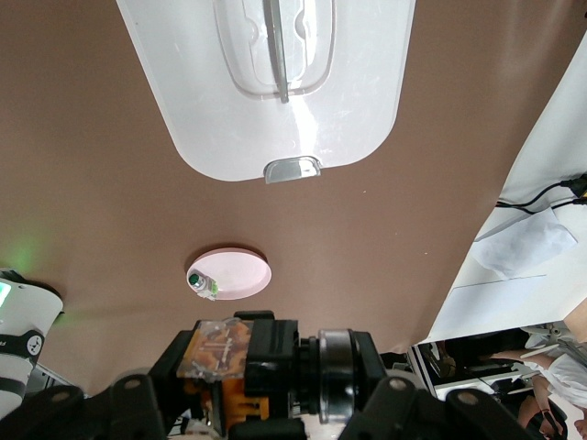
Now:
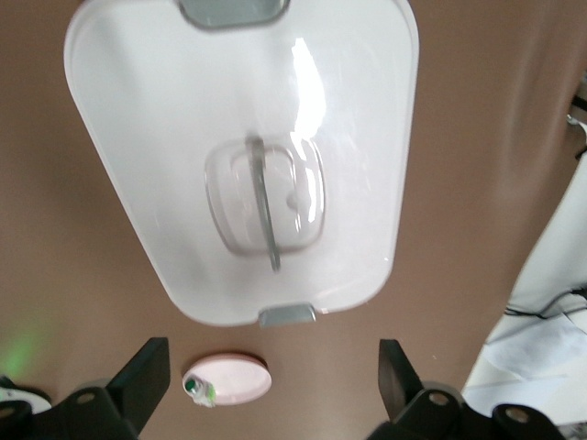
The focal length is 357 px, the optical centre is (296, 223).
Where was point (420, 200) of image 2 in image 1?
[422, 72]
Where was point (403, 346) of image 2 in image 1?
[396, 240]
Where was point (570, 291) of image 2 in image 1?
[559, 183]
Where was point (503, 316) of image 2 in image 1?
[495, 209]
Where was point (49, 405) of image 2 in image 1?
[61, 301]
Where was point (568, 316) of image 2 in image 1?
[554, 211]
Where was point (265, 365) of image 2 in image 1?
[265, 259]
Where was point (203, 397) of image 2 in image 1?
[206, 290]
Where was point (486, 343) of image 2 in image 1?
[476, 239]
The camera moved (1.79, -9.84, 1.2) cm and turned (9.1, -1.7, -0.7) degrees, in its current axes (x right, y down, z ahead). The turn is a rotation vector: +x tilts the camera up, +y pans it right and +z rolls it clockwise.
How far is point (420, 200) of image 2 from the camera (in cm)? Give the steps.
Same point in image 1: (422, 72)
Lens distortion: small
Corrected for the turn = (422, 72) rotated by (-9.1, 1.7, 0.7) degrees = (429, 135)
Disparity in y = 135 - 200 = -65 px
Pixels from centre = 135 - 223 = -88 px
Depth = (focal length * move down - pixels from centre * move ahead) / disparity = (357 * (-9.84) - (-88) * 1.2) / (-65) = (-3512.88 - (-105.6)) / (-65) = -3407.28 / (-65) = 52.4 cm
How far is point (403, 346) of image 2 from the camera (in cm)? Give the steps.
Same point in image 1: (396, 240)
Lens distortion: small
Corrected for the turn = (396, 240) rotated by (-9.1, 1.7, 0.7) degrees = (409, 300)
Disparity in y = 300 - 346 = -46 px
Pixels from centre = 300 - 223 = 77 px
Depth = (focal length * move down - pixels from centre * move ahead) / disparity = (357 * (-9.84) - 77 * 1.2) / (-46) = (-3512.88 - 92.4) / (-46) = -3605.28 / (-46) = 78.4 cm
